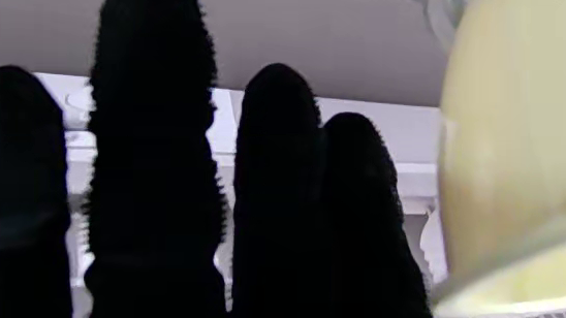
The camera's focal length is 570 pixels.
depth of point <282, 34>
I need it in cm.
~36.8 centimetres
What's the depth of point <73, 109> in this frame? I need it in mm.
~378 millimetres
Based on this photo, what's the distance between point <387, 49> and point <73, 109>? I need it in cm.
~22.5 centimetres
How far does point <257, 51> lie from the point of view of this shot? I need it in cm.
~38.2 centimetres
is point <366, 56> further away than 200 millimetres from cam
Yes
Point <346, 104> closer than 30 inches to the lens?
Yes
